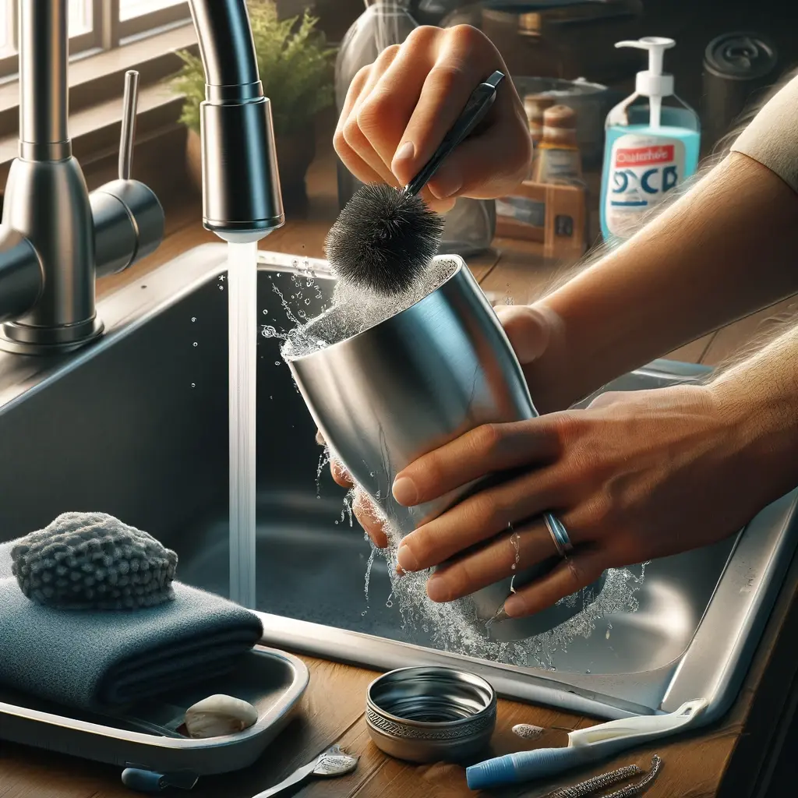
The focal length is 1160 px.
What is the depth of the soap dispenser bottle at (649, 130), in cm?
116.3
